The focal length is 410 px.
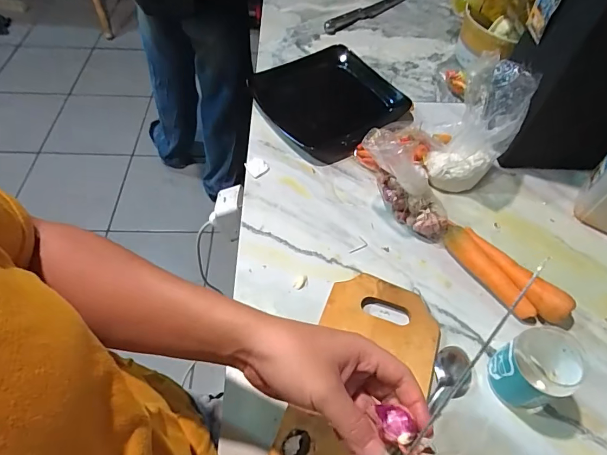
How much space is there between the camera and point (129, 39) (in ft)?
7.189

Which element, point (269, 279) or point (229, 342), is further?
point (269, 279)

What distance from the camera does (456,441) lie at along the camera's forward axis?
1.390 ft

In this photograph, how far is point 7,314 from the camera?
19.5 centimetres

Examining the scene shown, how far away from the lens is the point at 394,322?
1.572 ft

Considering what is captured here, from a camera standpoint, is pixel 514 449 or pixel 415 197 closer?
pixel 514 449

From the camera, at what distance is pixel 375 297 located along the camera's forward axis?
1.630ft

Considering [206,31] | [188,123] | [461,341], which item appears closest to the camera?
[461,341]

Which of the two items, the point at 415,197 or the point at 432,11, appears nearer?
the point at 415,197

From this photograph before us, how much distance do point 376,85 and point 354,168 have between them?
7.76 inches

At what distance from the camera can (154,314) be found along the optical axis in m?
0.324

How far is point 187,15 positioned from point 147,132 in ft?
3.110

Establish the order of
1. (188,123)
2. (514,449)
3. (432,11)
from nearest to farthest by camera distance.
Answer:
(514,449), (432,11), (188,123)

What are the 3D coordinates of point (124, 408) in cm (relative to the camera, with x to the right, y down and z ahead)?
(-11.1, 11.2, 25.7)

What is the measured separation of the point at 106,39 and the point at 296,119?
2.062 metres

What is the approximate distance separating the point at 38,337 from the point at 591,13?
599 mm

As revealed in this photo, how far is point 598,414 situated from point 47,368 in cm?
52.4

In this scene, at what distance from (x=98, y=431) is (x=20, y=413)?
2.31 inches

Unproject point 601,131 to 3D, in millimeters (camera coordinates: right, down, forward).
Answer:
(398, -128, 535)

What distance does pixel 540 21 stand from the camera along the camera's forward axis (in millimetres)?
526

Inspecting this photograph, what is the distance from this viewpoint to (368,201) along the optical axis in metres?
0.593

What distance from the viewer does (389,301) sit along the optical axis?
1.631 feet

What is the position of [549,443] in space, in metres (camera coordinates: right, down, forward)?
(0.254, 0.223, 0.423)
